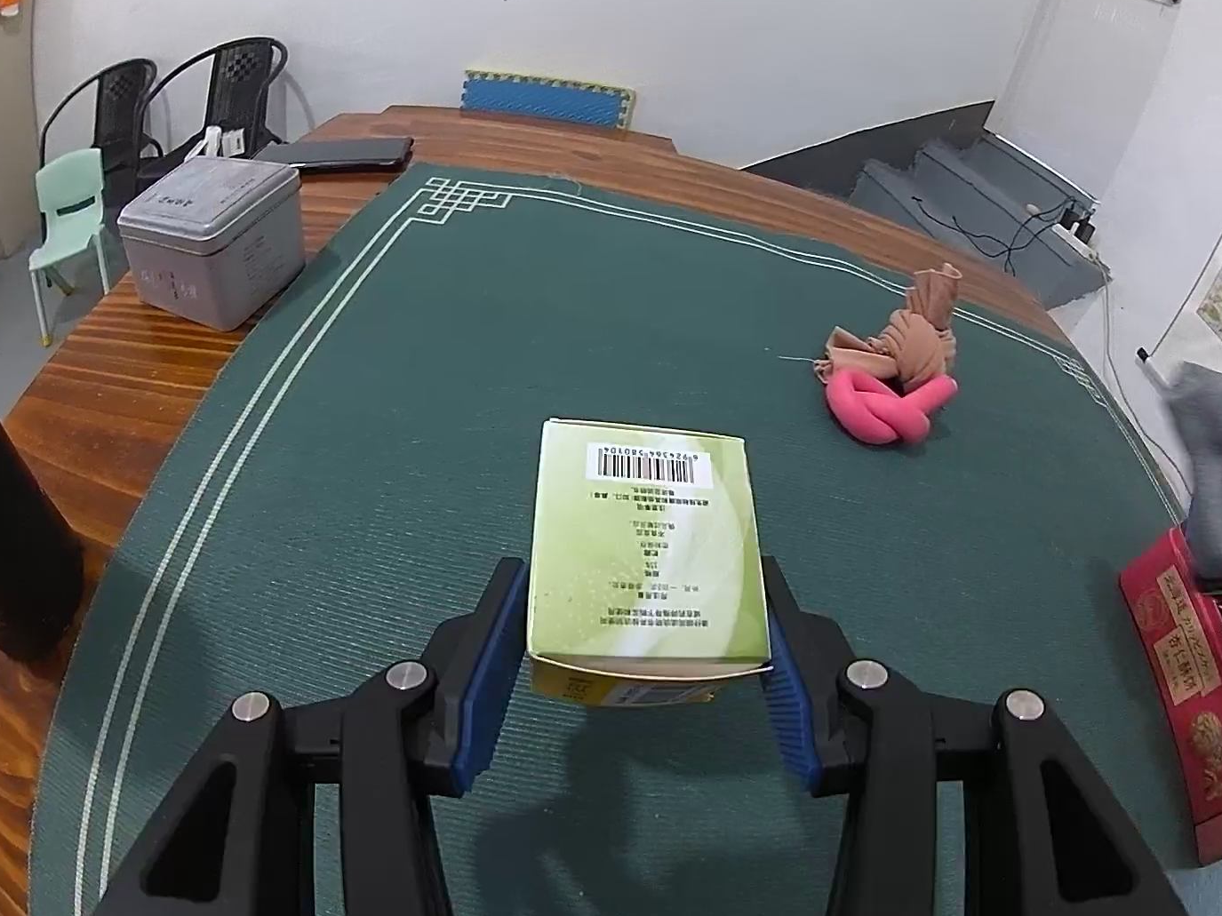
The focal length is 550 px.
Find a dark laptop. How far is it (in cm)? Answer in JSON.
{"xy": [346, 152], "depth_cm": 39.8}
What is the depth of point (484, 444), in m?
0.22
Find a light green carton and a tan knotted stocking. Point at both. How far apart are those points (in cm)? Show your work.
Light green carton: pixel (648, 541), depth ≈ 10.1 cm
Tan knotted stocking: pixel (919, 328), depth ≈ 29.9 cm
Offset across the image ≈ 18.9 cm
Depth offset = 29.9 - 10.1 = 19.8 cm
Straight-line distance = √(offset across the image² + depth offset²) = √(18.9² + 19.8²) = 27.4 cm
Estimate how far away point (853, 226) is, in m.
0.56
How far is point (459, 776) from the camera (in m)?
0.06
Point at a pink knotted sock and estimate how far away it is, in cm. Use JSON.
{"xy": [883, 408], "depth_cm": 27.4}
